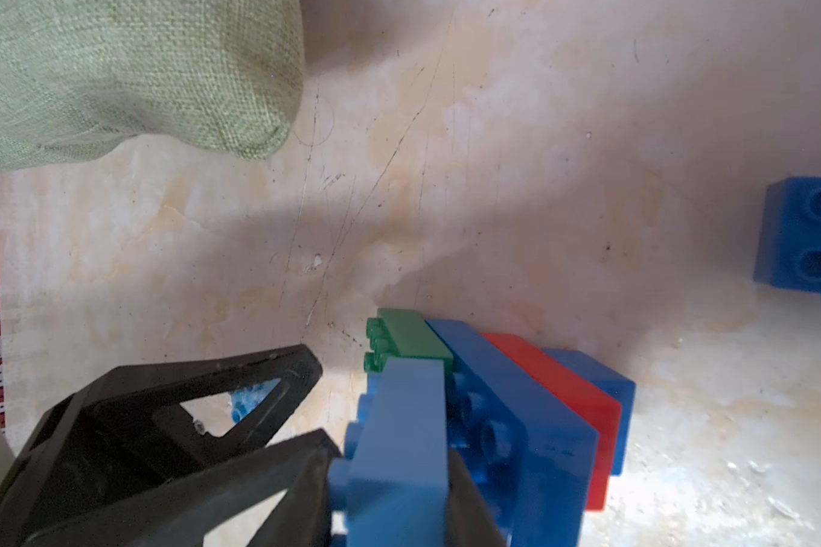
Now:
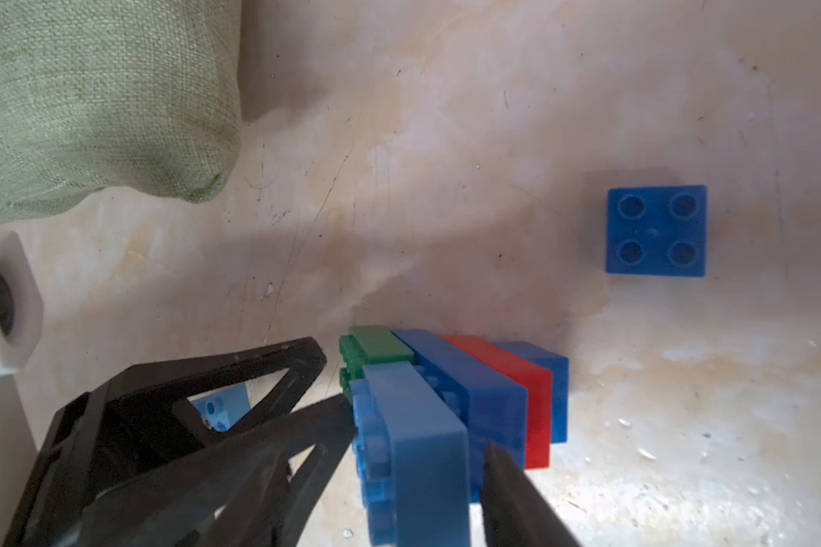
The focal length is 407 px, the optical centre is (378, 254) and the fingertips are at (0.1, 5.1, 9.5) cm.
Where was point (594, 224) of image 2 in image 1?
[746, 220]
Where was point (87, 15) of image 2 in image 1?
out of view
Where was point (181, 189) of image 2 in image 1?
[233, 142]
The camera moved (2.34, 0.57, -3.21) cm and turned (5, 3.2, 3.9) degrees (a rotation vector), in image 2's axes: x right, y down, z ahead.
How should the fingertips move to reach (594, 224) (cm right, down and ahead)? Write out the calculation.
Same point in image 1: (746, 220)
Lens distortion: small
With the camera's turn undone = (746, 220) rotated by (-5, -3.2, -3.9) degrees = (703, 233)
Parallax in x = 703 - 594 = 109 px
Pixels from centre = 703 - 378 = 325 px
Depth = (focal length · move right - pixels from centre · move ahead) / parallax = (407 · 2.34 - 325 · (-3.21)) / 109 = (952.38 - (-1043.25)) / 109 = 1995.63 / 109 = 18.3 cm
Right of the camera = (x - centre x) · depth / focal length = (594 - 378) · 18.3 / 407 = 9.7 cm
Down from the camera = (y - centre y) · depth / focal length = (224 - 254) · 18.3 / 407 = -1.3 cm
Offset = (right, down, depth) - fingertips = (9.7, -1.3, 18.3) - (0.1, 5.1, 9.5) = (9.6, -6.4, 8.8) cm
Would the fingertips close on that exact spot? no
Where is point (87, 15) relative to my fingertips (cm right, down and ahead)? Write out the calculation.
Same point in image 1: out of view, so can't triangulate
Depth by eye ≈ 16.5 cm
Right of the camera ≈ -11.9 cm
Down from the camera ≈ -9.1 cm
Offset = (right, down, depth) - fingertips = (-11.9, -9.1, 16.5) - (0.1, 5.1, 9.5) = (-12.0, -14.2, 7.0) cm
Would the fingertips close on that exact spot? no
